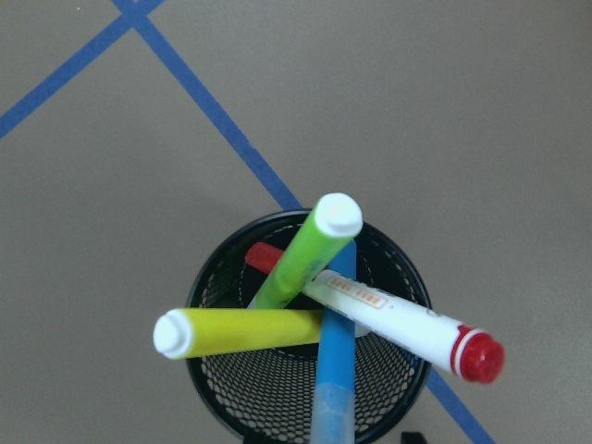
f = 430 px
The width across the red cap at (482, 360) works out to 1.2 centimetres.
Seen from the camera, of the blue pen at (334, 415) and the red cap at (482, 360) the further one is the blue pen.
